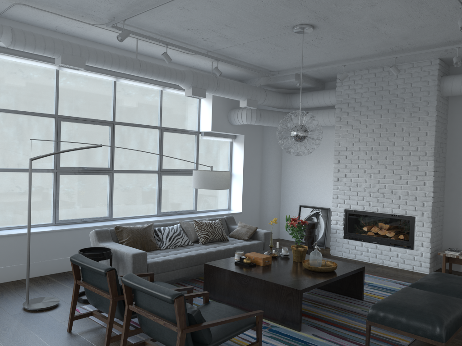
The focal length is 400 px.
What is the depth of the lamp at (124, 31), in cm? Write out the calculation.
Opposite edges: (125, 20), (117, 40)
Physical span ≈ 24.7 cm
Span in the image = √((125 − 117)² + (40 − 20)²) = 22 px
Distance = focal length × physical span / span in the image = 400 × 24.7 / 22 = 449.1 cm
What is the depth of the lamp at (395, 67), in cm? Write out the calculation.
Opposite edges: (394, 57), (398, 74)
Physical span ≈ 24.0 cm
Span in the image = √((398 − 394)² + (74 − 57)²) = 17 px
Distance = focal length × physical span / span in the image = 400 × 24.0 / 17 = 564.7 cm
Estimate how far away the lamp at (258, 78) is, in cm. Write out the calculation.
Opposite edges: (257, 73), (257, 87)
Physical span ≈ 23.0 cm
Span in the image = 87 − 73 = 14 px
Distance = focal length × physical span / span in the image = 400 × 23.0 / 14 = 657.1 cm
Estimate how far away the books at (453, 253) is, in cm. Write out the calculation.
Opposite edges: (445, 252), (460, 254)
Physical span ≈ 22.1 cm
Span in the image = √((460 − 445)² + (254 − 252)²) = 15 px
Distance = focal length × physical span / span in the image = 400 × 22.1 / 15 = 589.3 cm
